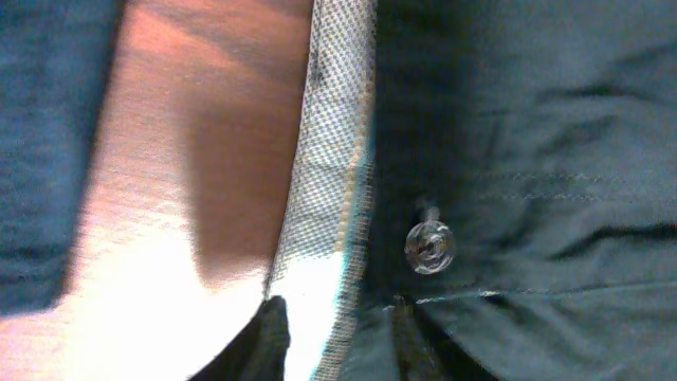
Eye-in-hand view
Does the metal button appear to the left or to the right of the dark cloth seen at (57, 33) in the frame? right
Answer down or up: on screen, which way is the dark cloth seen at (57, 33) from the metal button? up
